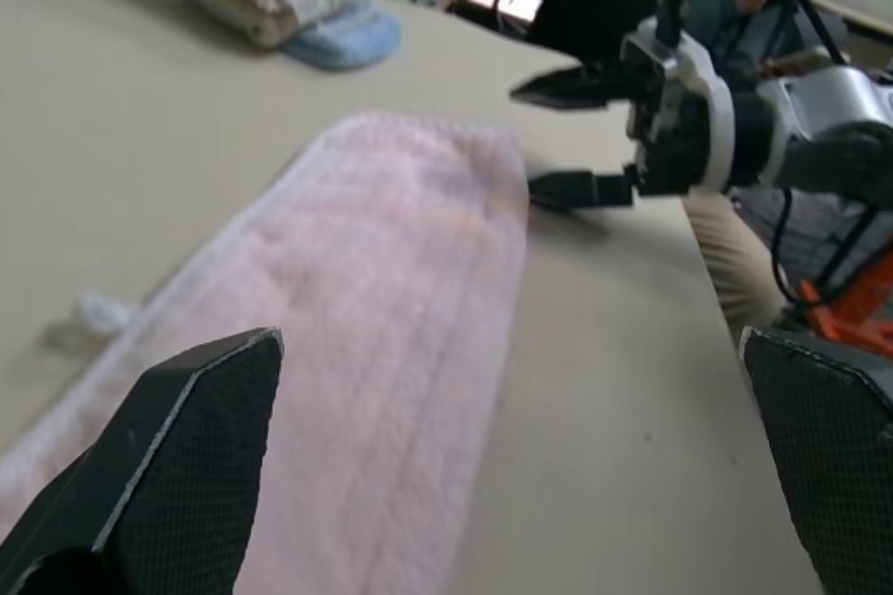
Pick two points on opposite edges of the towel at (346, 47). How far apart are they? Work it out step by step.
Physical size: about 4.1 cm
Edge pixels: (331, 19), (358, 67)
Size in the image = sqrt((358 - 331)^2 + (67 - 19)^2) = 55 px
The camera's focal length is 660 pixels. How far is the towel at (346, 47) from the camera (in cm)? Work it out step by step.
Distance = focal length * physical size / size in the image = 660 * 4.1 / 55 = 49.2 cm
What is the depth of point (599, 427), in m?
0.25
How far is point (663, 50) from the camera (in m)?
0.34
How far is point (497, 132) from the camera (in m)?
0.45
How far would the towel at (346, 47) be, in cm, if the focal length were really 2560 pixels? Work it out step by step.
Distance = focal length * physical size / size in the image = 2560 * 4.1 / 55 = 190.8 cm
